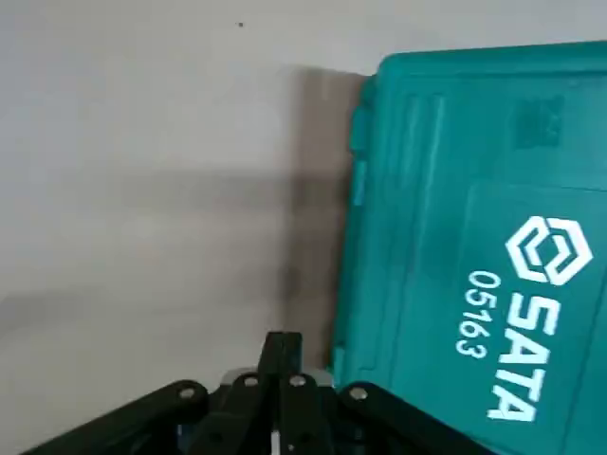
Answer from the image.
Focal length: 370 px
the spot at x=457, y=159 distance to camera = 23 cm
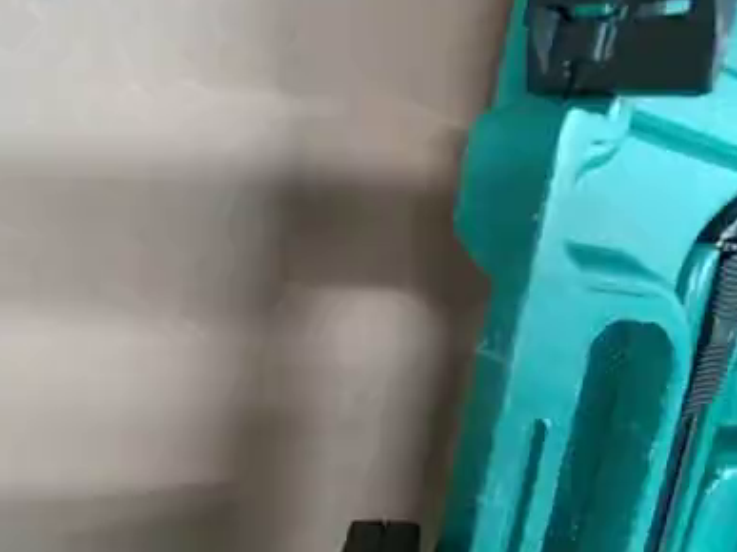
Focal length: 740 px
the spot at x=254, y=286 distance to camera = 17 cm
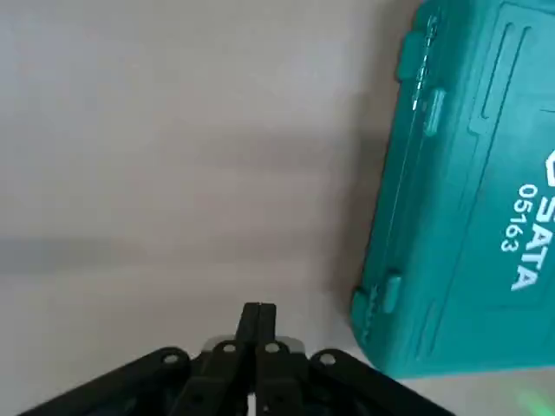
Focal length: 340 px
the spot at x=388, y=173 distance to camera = 31 cm
